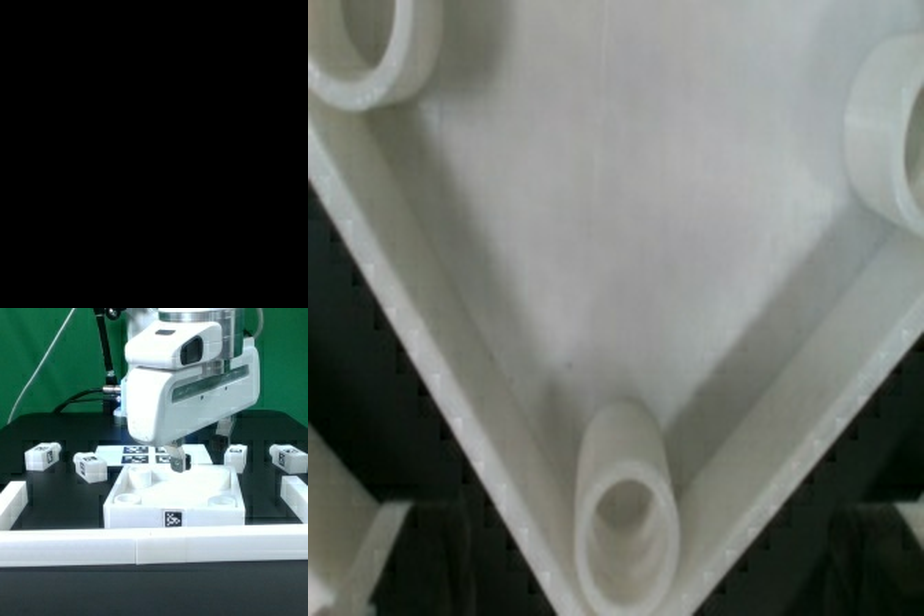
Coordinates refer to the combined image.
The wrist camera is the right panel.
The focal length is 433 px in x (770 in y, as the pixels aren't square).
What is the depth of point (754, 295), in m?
0.156
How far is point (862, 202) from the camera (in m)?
0.153
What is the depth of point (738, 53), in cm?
14.1
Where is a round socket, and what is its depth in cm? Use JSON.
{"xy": [628, 510], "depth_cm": 16.5}
